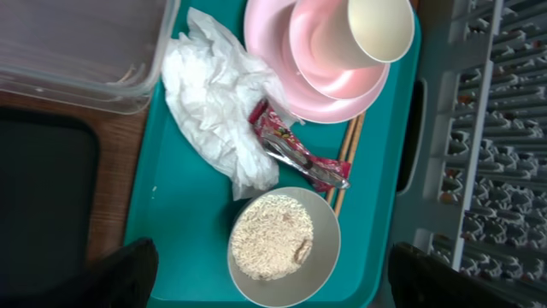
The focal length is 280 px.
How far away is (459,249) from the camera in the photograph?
0.929 feet

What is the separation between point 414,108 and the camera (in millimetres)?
358

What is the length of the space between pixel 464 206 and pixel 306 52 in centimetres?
23.4

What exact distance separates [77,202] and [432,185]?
0.368m

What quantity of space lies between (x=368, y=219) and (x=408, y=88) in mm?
179

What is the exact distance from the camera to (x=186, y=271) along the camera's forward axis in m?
0.283

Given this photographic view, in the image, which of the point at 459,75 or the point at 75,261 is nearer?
the point at 75,261

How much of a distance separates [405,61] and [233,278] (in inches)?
13.28

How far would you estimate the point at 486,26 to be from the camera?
297 millimetres

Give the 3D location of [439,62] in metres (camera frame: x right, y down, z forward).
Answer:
(0.204, -0.114, 0.339)

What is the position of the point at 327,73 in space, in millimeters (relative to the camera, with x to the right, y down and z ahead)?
(62, -95, 324)

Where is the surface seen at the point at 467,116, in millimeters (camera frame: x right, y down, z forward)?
(210, -41, 300)

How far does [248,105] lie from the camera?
28.4 centimetres

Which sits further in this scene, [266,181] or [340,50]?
[266,181]

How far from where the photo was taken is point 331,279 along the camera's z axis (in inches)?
13.51

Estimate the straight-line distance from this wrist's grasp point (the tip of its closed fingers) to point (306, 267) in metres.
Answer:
0.235

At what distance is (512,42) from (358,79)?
15.4 cm

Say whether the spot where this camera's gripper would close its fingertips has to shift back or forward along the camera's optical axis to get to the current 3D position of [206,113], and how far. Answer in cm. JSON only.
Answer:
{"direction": "forward", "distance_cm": 16.6}

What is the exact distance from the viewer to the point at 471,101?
0.298m

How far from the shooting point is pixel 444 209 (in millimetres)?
303

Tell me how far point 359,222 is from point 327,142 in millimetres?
113

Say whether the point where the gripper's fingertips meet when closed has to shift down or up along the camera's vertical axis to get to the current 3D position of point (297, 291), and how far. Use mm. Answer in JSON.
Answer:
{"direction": "down", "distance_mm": 108}

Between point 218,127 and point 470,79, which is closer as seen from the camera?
point 218,127

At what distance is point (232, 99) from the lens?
0.269 m

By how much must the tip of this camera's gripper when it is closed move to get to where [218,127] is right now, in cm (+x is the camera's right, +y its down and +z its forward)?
(-5.1, -5.9, 16.3)
